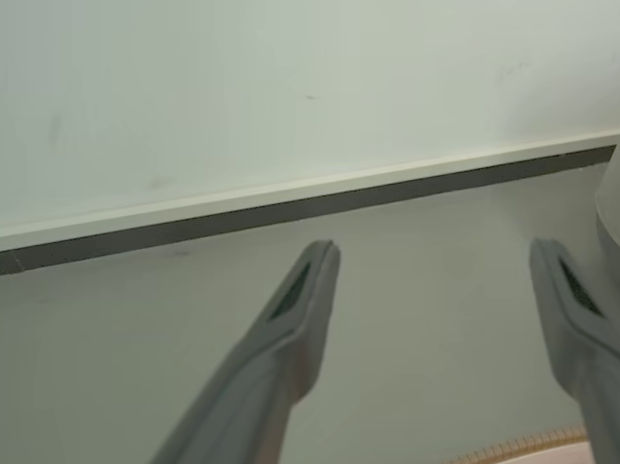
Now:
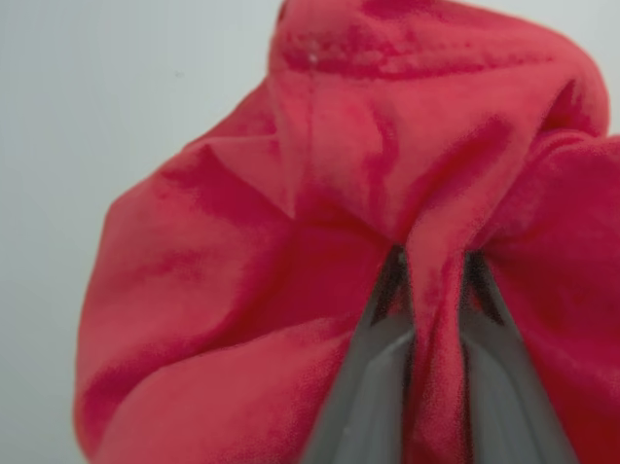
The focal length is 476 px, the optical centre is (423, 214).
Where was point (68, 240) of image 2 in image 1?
out of view
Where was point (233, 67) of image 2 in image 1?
out of view
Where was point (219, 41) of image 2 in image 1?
out of view
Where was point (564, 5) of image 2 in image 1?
out of view
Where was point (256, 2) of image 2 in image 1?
out of view
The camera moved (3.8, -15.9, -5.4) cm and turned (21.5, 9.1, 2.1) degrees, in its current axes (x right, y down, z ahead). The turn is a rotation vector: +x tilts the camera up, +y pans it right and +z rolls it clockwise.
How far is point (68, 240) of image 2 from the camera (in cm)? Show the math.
Same point in image 1: out of view, so can't triangulate
Estimated depth ≈ 48.0 cm
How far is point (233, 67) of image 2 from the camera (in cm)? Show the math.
Same point in image 1: out of view, so can't triangulate
Estimated depth ≈ 50.0 cm
